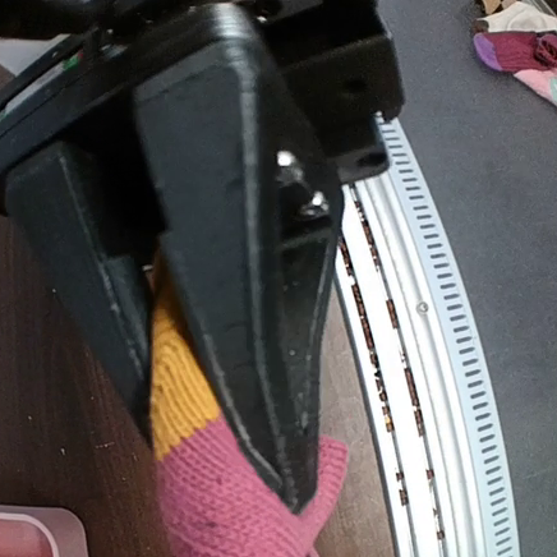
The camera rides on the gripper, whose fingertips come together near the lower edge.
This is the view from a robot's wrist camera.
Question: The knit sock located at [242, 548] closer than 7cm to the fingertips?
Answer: Yep

